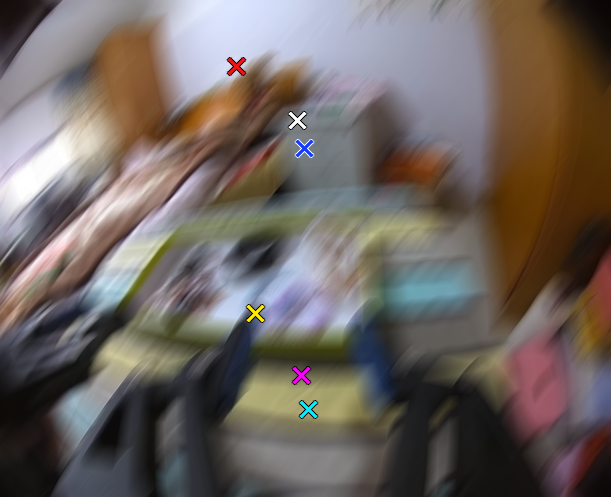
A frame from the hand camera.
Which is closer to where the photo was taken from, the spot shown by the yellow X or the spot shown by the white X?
The spot shown by the yellow X is closer.

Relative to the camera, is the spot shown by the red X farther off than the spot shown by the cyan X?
Yes

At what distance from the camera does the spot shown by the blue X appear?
Approximately 37.2 inches.

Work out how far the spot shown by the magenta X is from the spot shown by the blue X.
About 37.7 inches.

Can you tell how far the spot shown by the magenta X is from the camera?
Its depth is about 6.7 inches.

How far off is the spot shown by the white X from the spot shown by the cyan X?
~39.1 inches

